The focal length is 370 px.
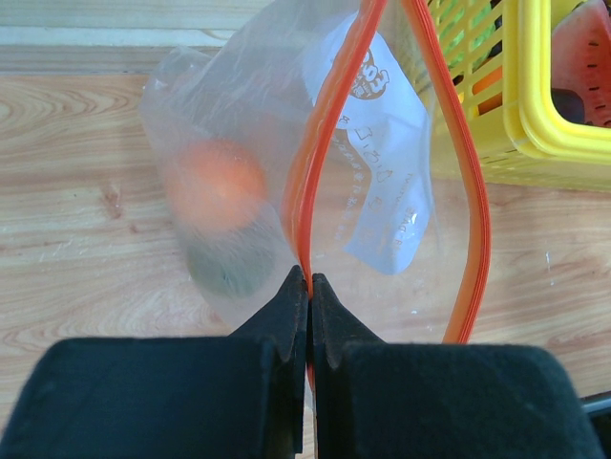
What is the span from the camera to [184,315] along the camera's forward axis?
0.36 m

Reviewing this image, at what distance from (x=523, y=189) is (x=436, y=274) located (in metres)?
0.16

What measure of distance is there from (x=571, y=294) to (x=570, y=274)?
0.02 m

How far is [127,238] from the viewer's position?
357 mm

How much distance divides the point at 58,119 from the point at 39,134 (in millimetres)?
22

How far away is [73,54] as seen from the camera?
319 mm

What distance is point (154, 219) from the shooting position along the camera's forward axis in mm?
363

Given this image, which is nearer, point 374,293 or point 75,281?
point 75,281

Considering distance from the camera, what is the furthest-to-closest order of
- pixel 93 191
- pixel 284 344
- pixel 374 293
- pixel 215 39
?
pixel 374 293, pixel 93 191, pixel 215 39, pixel 284 344

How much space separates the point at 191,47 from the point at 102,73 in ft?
0.33

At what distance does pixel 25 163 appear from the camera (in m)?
0.34

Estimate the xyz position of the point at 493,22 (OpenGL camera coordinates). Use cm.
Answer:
(10.8, 12.5, -21.9)

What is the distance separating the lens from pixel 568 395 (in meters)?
0.03

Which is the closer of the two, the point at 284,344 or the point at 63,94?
the point at 284,344

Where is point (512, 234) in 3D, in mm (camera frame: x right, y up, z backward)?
(243, -2, -448)

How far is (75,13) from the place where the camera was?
0.35 m

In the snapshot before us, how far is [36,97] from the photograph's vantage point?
34.5 cm

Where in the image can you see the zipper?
(300,220)
